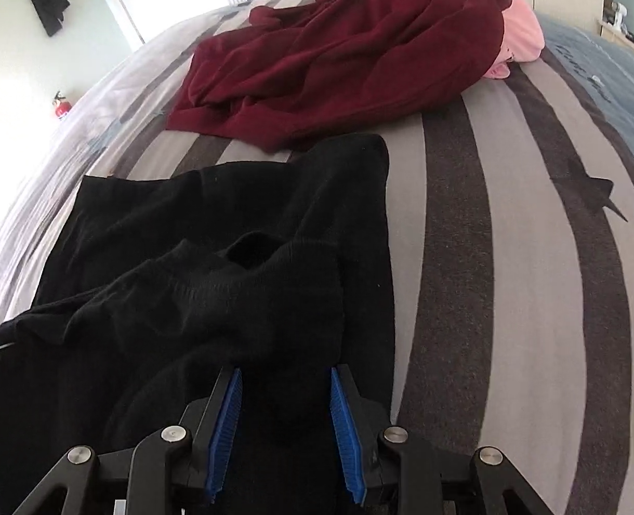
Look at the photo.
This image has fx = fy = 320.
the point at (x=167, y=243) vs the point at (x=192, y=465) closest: point at (x=192, y=465)
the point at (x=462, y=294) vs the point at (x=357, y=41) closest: point at (x=462, y=294)
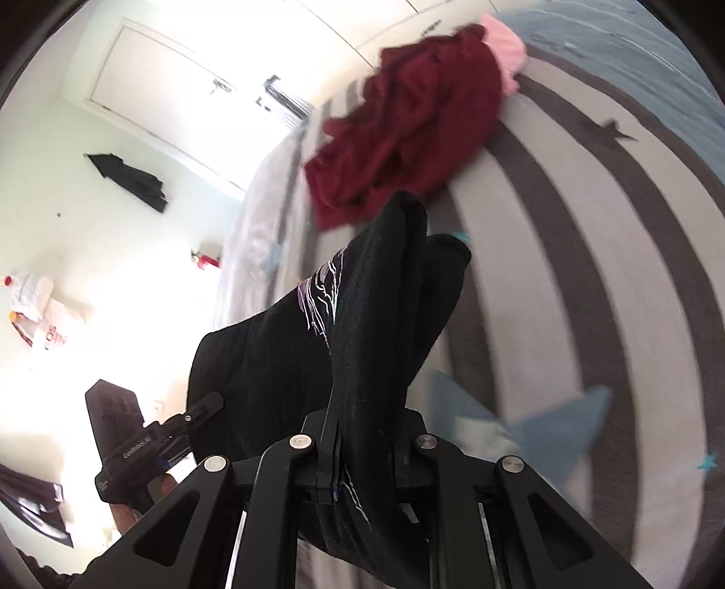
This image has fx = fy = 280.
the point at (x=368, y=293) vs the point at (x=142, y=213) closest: point at (x=368, y=293)
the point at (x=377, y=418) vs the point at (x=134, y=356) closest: point at (x=377, y=418)
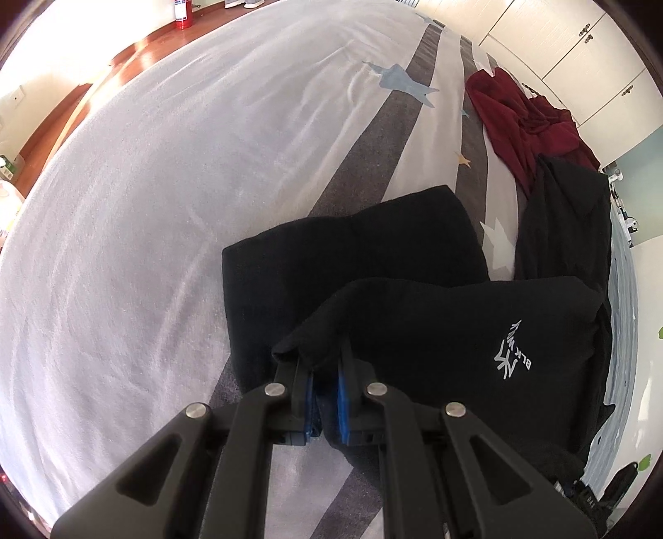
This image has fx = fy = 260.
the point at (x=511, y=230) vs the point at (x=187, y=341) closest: point at (x=187, y=341)
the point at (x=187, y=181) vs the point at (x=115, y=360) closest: point at (x=115, y=360)
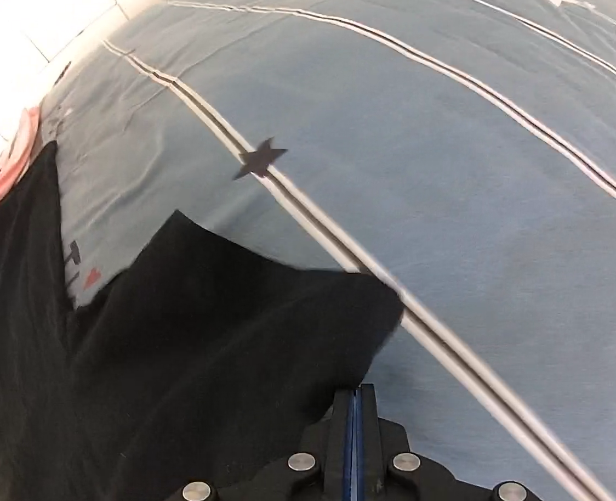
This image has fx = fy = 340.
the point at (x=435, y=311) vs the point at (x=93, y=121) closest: point at (x=435, y=311)
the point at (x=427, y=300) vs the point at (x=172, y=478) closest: point at (x=172, y=478)
